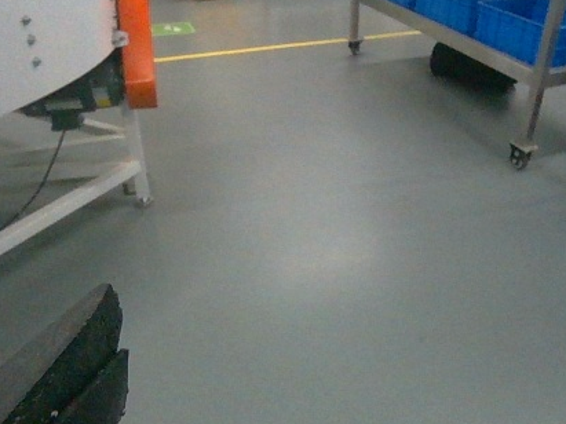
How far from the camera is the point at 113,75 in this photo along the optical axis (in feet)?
4.995

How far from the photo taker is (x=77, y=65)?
1302 mm

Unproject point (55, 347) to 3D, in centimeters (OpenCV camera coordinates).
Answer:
(-3.3, 2.0, 8.3)

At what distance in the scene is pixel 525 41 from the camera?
199.2 cm

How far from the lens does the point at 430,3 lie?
246.4 cm

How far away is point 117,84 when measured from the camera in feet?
5.036

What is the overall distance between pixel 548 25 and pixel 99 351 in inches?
81.29

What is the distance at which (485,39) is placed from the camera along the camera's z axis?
7.170 feet

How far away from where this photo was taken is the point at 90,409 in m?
0.090

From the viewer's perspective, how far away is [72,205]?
64.92 inches

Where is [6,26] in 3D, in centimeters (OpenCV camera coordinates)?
(-54.4, -36.6, 109.8)

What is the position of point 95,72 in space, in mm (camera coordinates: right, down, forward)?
(-503, -378, 1502)

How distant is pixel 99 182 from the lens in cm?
172.5
